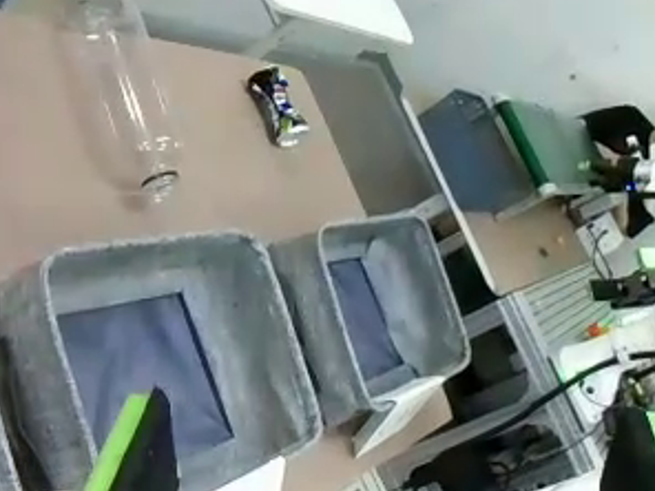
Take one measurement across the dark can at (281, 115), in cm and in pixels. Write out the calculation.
True size ~ 11.6 cm
Edges: (260, 71), (295, 145)
Size in the image = sqrt((295 - 260)**2 + (145 - 71)**2) = 82 px
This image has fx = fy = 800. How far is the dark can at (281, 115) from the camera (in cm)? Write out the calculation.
Depth = focal length * true size / size in the image = 800 * 11.6 / 82 = 113.2 cm
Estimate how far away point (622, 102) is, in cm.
361.2
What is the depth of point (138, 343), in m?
0.733
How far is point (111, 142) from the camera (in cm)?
84.4
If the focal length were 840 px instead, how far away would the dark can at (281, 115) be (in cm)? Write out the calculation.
Depth = focal length * true size / size in the image = 840 * 11.6 / 82 = 118.8 cm
